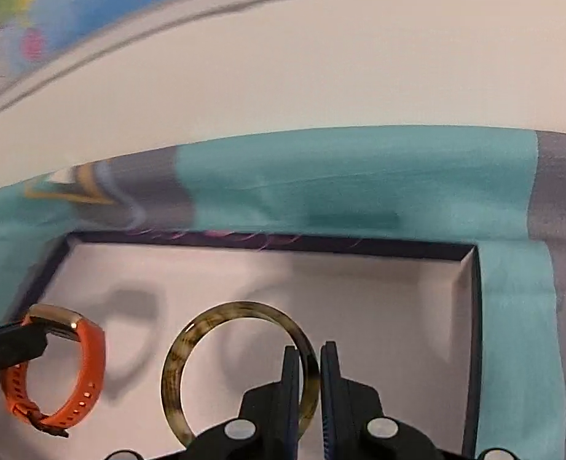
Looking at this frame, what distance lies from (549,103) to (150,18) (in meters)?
0.26

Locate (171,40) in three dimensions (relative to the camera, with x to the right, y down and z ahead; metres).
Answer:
(-0.078, -0.132, 0.230)

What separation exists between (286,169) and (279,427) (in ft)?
0.64

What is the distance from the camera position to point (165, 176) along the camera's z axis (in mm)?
291

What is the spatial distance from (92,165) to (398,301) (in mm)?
295

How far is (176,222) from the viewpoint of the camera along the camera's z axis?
1.063 feet

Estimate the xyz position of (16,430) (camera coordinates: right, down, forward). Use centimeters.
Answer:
(-19.0, 13.2, 18.6)

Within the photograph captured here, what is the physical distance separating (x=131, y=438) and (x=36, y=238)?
0.991 ft

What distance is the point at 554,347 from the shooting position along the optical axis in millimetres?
139

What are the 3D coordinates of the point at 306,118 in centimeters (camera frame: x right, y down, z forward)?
(1.5, -7.5, 24.6)

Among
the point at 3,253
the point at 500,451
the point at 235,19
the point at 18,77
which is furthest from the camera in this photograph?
the point at 3,253

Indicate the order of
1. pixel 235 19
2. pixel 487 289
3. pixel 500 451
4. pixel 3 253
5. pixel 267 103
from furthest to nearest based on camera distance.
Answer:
pixel 3 253, pixel 267 103, pixel 235 19, pixel 487 289, pixel 500 451

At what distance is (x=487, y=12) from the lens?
161 millimetres

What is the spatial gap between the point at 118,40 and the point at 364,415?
0.28 m

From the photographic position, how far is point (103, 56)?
25.0 centimetres

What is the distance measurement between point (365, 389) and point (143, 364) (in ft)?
0.51

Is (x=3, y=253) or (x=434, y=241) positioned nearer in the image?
(x=434, y=241)

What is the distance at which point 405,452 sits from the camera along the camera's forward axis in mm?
63

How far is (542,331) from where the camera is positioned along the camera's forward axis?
147 millimetres

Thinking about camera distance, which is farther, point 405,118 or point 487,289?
point 405,118

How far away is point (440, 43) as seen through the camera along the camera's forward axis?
183 mm

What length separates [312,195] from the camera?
0.26 meters

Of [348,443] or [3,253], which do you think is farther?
[3,253]
